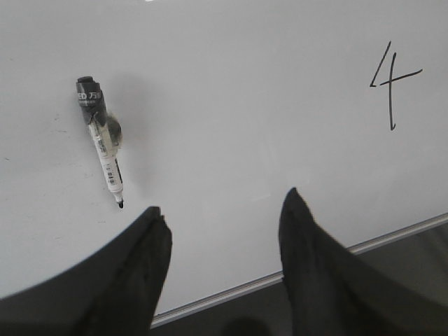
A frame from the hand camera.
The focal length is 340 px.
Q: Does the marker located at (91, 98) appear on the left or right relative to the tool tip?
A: Should be left.
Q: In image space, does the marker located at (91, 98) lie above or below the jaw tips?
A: The marker located at (91, 98) appears above the jaw tips in the 2D image.
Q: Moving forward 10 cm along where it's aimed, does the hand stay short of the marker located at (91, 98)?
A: yes
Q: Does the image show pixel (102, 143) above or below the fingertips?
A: Pixel (102, 143) appears above the fingertips in the image.
